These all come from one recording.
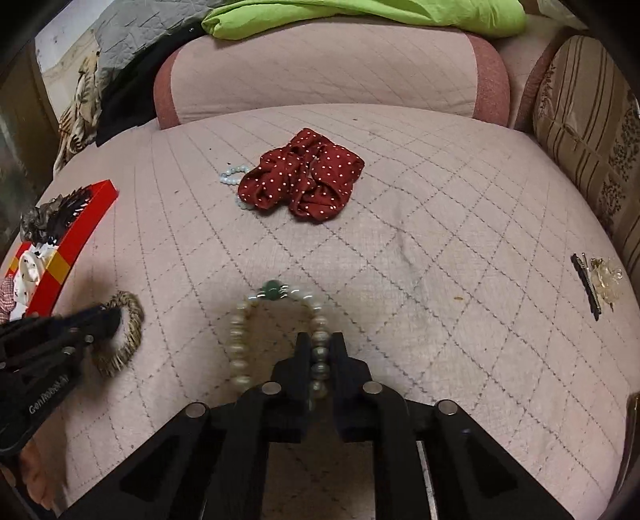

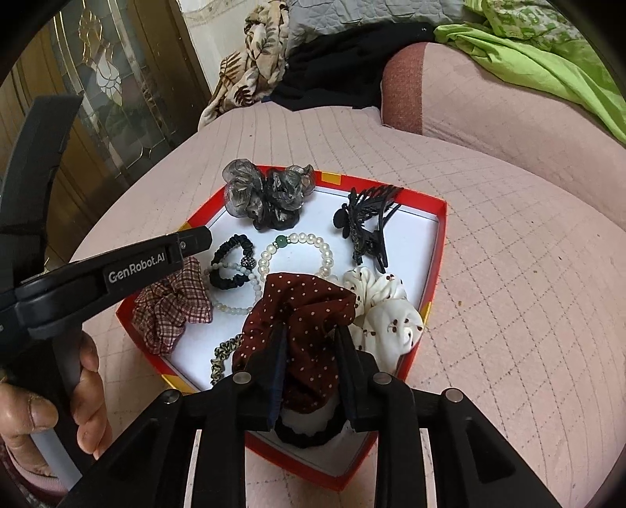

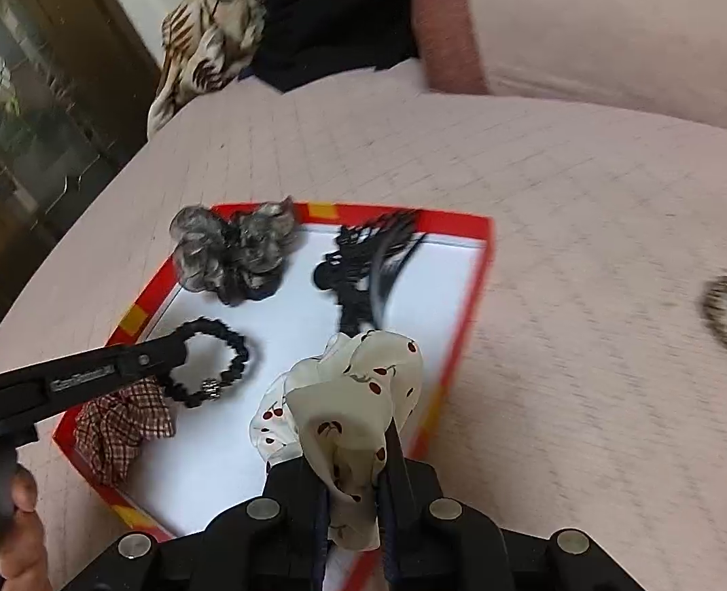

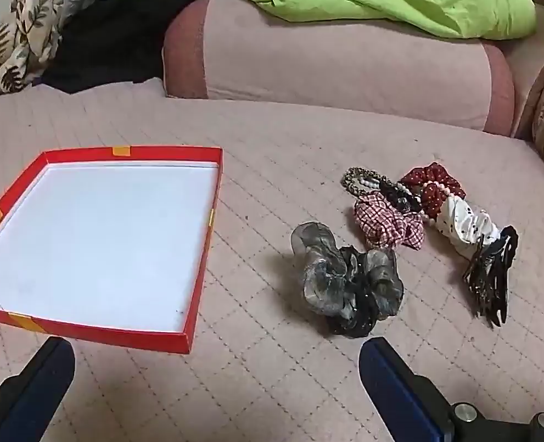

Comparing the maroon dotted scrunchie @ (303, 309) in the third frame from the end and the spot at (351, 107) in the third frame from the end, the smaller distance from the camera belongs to the maroon dotted scrunchie @ (303, 309) in the third frame from the end.
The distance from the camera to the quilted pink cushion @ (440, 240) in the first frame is 156 mm.
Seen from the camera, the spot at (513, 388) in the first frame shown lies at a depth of 94 mm.
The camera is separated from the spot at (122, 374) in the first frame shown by 117 mm.
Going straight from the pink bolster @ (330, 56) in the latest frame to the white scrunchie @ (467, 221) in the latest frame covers 426 mm.
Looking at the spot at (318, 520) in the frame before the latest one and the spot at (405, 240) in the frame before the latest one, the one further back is the spot at (405, 240) in the frame before the latest one.
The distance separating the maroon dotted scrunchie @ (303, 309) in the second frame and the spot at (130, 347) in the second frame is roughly 218 mm.
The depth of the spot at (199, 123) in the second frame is 650 mm.
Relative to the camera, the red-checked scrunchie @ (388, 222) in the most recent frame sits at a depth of 337 mm.
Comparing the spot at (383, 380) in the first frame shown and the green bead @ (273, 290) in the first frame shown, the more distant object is the green bead @ (273, 290) in the first frame shown.
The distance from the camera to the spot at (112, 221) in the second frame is 401 mm.
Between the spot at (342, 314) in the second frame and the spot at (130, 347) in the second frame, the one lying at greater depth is the spot at (130, 347) in the second frame.
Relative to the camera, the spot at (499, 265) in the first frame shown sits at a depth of 140 mm.
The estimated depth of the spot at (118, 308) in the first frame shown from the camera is 144 mm.
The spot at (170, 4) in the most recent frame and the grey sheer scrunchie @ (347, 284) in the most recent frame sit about 670 mm from each other.
